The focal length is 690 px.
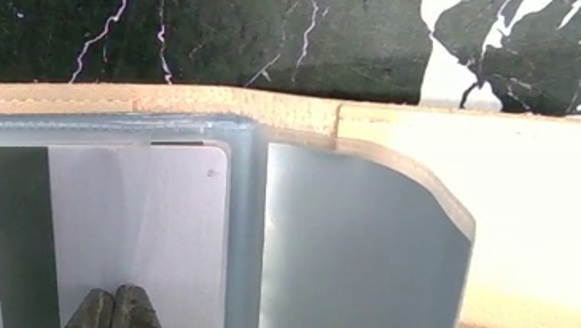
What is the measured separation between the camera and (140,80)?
0.464 feet

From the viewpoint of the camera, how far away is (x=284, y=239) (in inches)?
5.64

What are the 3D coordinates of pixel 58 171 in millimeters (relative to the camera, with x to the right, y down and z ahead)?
(-48, 1, 138)

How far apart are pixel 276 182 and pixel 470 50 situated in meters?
0.04

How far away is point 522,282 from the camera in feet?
0.43

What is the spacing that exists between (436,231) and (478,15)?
0.04m

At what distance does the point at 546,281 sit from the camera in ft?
0.43

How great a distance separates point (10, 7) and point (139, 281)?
0.06 metres

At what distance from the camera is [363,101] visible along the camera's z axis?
0.483ft

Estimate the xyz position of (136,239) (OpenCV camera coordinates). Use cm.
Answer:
(-3.3, 1.6, 14.3)

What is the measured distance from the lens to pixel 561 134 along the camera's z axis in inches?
4.99

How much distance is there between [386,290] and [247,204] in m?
0.03

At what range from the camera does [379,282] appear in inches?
5.26

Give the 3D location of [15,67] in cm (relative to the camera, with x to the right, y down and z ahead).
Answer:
(-5.7, -2.0, 13.8)

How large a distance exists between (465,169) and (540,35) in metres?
0.03

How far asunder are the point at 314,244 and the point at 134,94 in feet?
0.16

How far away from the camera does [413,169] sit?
0.13m

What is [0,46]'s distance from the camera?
0.447 feet
